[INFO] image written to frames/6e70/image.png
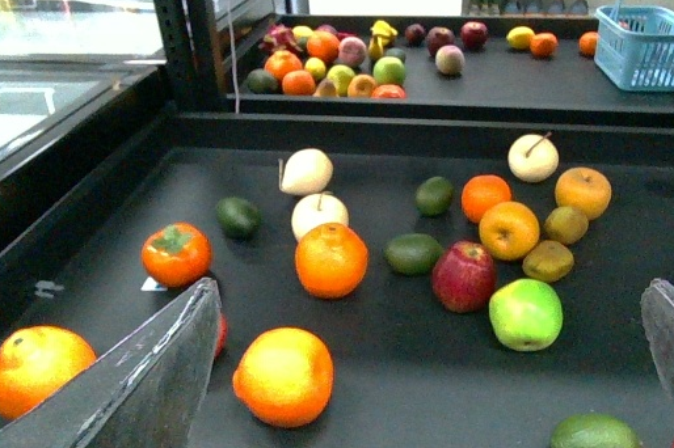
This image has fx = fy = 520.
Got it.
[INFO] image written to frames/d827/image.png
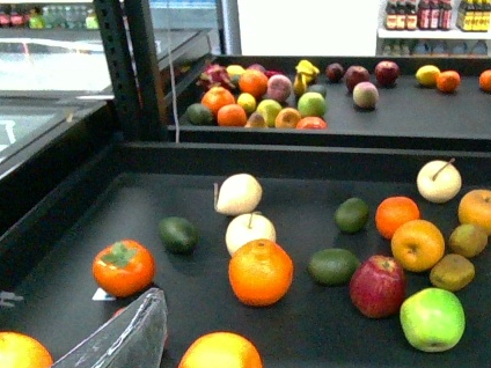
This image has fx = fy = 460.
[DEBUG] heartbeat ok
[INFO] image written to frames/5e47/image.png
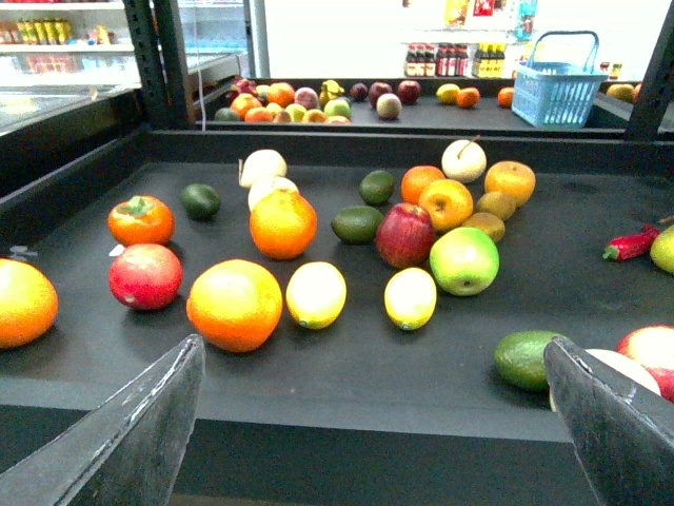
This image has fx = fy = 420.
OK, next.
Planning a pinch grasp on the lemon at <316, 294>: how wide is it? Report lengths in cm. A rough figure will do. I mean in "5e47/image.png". Something like 7 centimetres.
